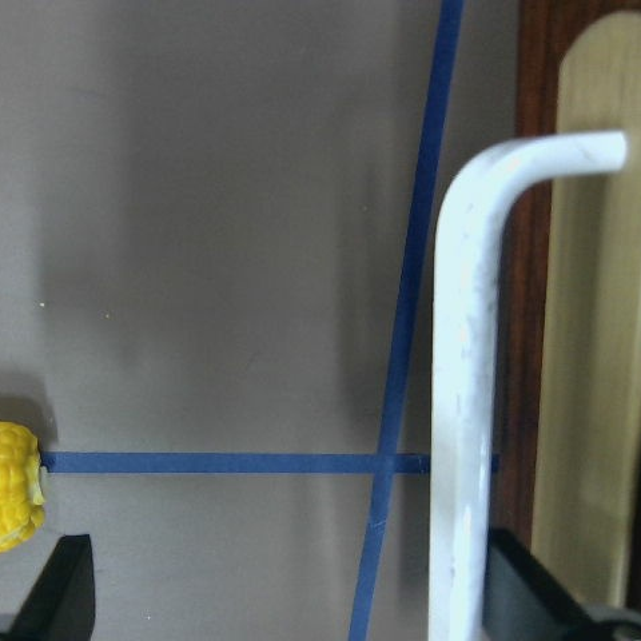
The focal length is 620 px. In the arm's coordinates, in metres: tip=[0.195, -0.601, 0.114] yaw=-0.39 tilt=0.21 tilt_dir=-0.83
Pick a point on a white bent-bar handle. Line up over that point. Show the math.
White bent-bar handle: at (482, 194)
Where the gripper would land: (209, 401)
Gap right in the image ≈ 0.028 m
Gap up in the image ≈ 0.087 m
Image right, in the arm's axes = (cos(yaw), sin(yaw)) = (cos(-0.39), sin(-0.39)) = (0.925, -0.380)
Image up, in the arm's axes = (-sin(yaw), cos(yaw)) = (0.380, 0.925)
Move = gap right × image right + gap up × image up = 0.028 × (0.925, -0.380) + 0.087 × (0.380, 0.925) = (0.059, 0.070) m
Target = tip + move = (0.195, -0.601) + (0.059, 0.070) = (0.254, -0.531) m
Length of the move = √(0.059² + 0.070²) = 0.092 m
Lined up already (within 0.02 m)? 0.092 ≥ 0.02, so no
